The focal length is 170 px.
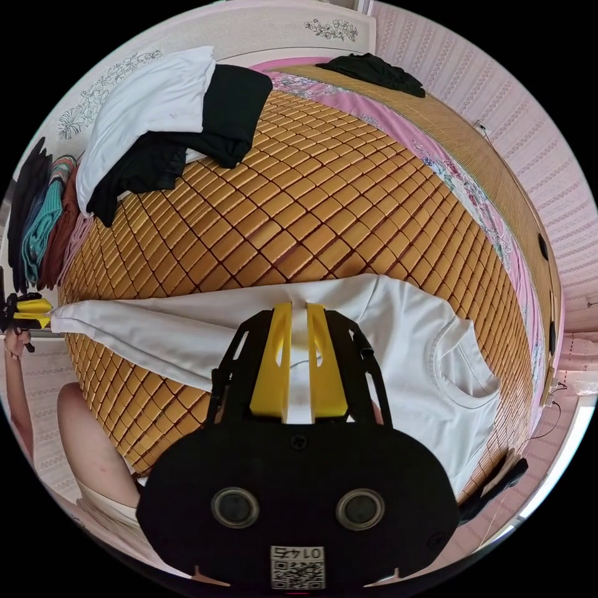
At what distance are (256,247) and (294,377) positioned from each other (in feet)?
0.555

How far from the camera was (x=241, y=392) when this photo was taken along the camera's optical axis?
0.204 ft

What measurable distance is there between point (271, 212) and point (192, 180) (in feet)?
0.580

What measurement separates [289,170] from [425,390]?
398 mm

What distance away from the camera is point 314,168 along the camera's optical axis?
23.8 centimetres

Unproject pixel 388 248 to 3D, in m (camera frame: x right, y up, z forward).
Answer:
(0.128, 0.079, 0.228)

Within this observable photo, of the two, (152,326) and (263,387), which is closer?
(263,387)

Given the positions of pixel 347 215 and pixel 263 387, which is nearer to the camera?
pixel 263 387

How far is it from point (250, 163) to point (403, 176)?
0.287 metres

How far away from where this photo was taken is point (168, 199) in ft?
0.742

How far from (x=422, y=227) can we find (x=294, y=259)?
229 mm

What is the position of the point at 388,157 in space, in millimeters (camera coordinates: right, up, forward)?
(178, 294, 252)

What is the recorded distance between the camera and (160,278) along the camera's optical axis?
0.689 ft

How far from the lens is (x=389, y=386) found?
0.198 metres

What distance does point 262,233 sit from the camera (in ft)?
0.723

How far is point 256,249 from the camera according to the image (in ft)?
0.717

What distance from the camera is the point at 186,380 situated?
0.192 m

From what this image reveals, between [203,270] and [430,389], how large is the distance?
1.202ft

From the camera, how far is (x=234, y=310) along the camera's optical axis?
7.98 inches

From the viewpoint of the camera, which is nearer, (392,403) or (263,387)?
(263,387)

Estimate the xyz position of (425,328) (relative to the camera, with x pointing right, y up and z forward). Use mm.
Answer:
(167, -34, 198)
